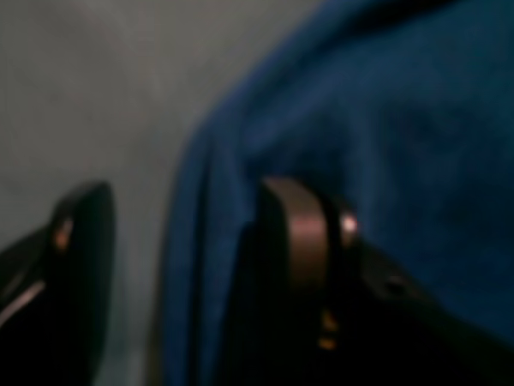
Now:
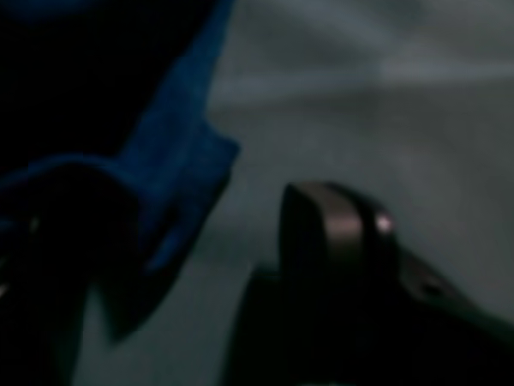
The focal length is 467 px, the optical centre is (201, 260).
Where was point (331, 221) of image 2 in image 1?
moved
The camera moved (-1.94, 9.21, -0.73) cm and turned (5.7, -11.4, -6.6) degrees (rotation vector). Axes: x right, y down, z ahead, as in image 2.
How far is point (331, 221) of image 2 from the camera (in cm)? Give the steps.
In image 1: it moved, so can't triangulate
Estimated depth ~ 8.2 cm
